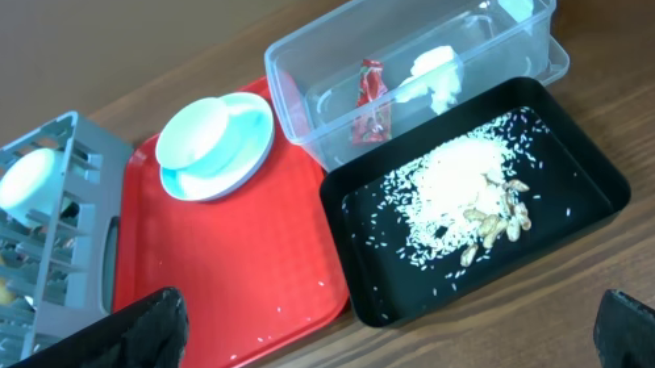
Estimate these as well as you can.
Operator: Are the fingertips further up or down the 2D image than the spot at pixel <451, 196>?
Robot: Down
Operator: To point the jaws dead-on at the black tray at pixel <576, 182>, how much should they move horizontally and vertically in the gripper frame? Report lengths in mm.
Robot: 181 mm to the right, then 130 mm down
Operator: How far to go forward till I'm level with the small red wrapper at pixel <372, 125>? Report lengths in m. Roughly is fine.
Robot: 0.36 m
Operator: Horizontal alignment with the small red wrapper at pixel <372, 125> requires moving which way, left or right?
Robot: Left
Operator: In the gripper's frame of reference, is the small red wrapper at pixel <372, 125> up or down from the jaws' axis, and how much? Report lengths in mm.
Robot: 93 mm down
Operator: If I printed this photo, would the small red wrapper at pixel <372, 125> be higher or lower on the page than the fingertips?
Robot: Higher
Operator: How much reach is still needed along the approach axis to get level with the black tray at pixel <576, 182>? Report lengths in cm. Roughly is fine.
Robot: 30 cm
